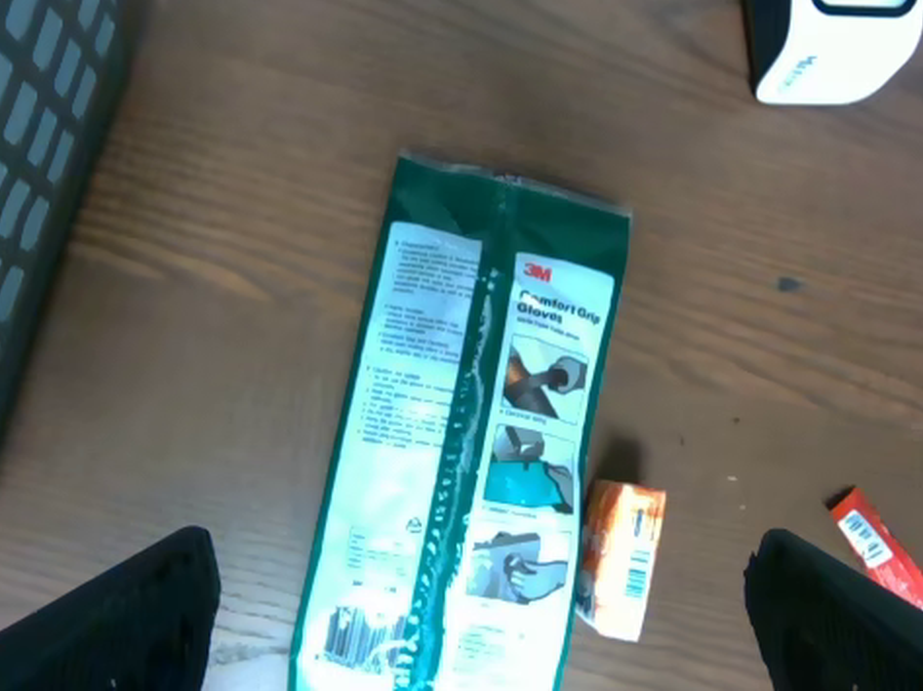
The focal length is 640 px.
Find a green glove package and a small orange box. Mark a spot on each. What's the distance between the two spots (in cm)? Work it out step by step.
Green glove package: at (438, 600), depth ≈ 31.1 cm
Small orange box: at (623, 506), depth ≈ 32.3 cm
Gap in the image plane ≈ 10.3 cm
Depth gap = 32.3 − 31.1 = 1.2 cm
Straight-line distance = √(gap in the image plane² + depth gap²) = √(10.3² + 1.2²) = 10.4 cm
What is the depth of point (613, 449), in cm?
37.9
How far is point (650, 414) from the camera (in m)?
0.385
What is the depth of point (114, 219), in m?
0.362
